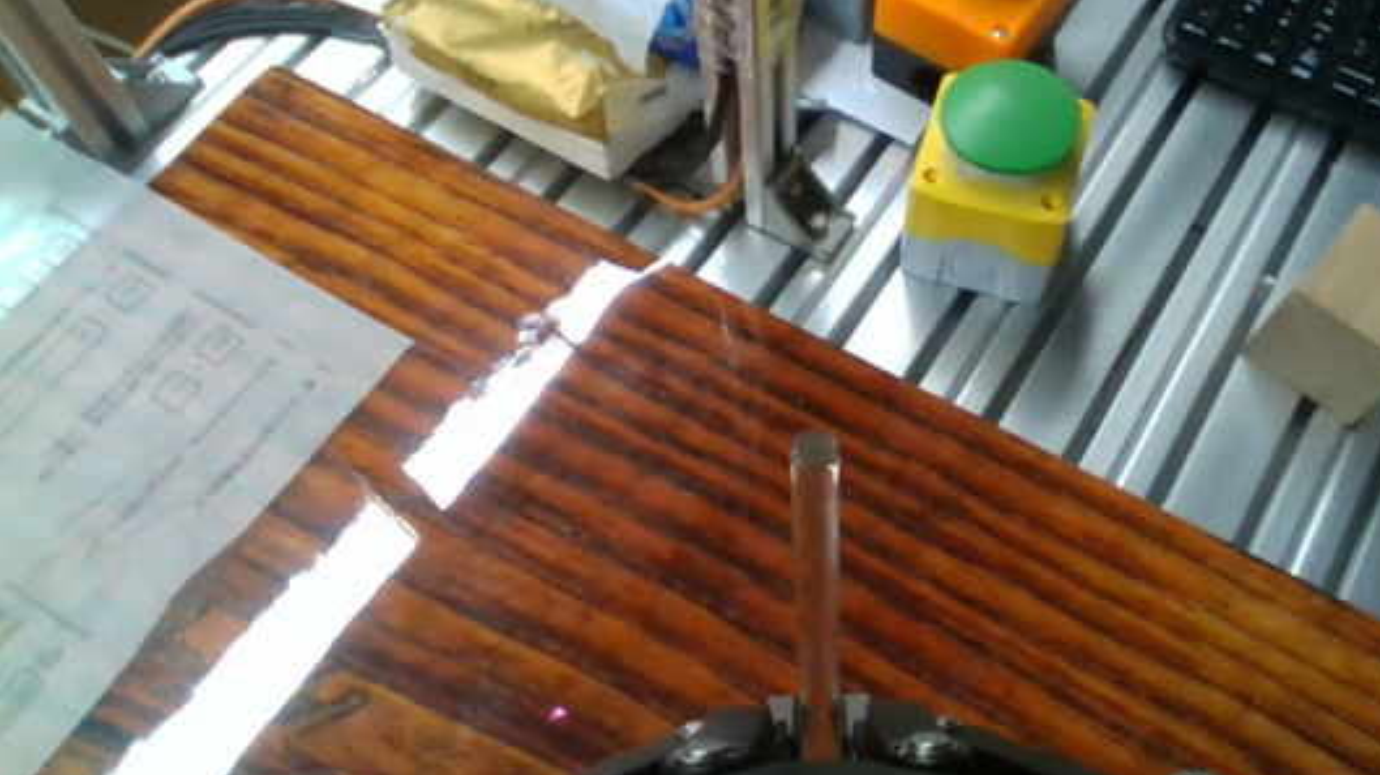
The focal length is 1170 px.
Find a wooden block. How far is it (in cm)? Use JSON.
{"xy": [1363, 319], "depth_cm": 49.2}
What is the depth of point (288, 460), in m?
0.501
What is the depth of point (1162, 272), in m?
0.568
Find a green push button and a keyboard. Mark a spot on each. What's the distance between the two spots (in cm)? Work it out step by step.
Green push button: at (1008, 103), depth ≈ 49.7 cm
Keyboard: at (1344, 37), depth ≈ 61.6 cm
Difference in the image plane ≈ 20.1 cm
Depth difference = 61.6 − 49.7 = 11.9 cm
Distance = √(difference in the image plane² + depth difference²) = √(20.1² + 11.9²) = 23.4 cm
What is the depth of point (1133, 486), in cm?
51.5
